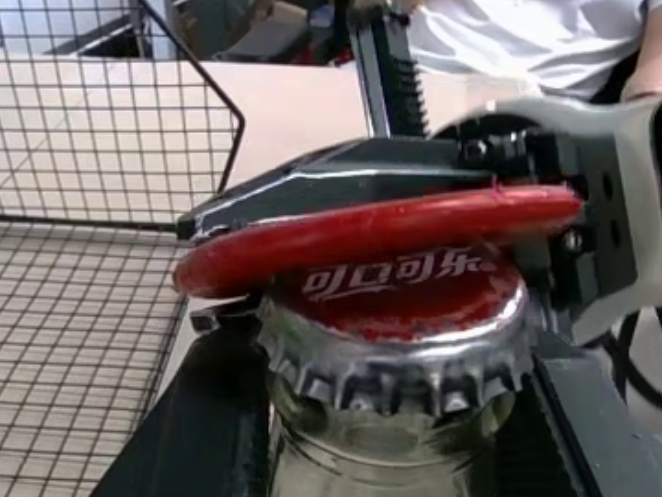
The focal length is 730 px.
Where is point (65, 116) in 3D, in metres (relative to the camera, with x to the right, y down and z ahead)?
(-0.204, -0.101, 0.556)

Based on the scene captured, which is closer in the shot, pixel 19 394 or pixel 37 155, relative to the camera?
pixel 19 394

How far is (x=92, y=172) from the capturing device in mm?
469

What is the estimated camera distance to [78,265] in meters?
0.38

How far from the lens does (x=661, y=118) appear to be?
0.15m

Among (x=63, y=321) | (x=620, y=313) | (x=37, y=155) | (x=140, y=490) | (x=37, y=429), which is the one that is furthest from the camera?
(x=37, y=155)

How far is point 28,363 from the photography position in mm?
312

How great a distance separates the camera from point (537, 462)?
0.07 m

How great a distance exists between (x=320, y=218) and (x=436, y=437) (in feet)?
0.08

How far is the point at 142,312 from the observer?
0.35 meters

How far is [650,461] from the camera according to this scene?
0.214 ft

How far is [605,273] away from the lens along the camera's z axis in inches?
5.93

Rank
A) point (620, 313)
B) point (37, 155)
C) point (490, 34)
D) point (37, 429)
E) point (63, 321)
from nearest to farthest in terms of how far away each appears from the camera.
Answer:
point (620, 313) < point (37, 429) < point (63, 321) < point (37, 155) < point (490, 34)

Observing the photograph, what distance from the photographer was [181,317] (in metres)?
0.35

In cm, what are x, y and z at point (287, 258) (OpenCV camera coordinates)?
(-0.4, 0.1, 7.0)

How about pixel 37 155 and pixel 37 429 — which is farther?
pixel 37 155

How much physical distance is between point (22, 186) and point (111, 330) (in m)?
0.17

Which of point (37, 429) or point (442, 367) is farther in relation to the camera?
point (37, 429)

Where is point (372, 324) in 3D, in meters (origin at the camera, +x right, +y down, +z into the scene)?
(0.004, 0.007, 0.068)

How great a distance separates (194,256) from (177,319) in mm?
280
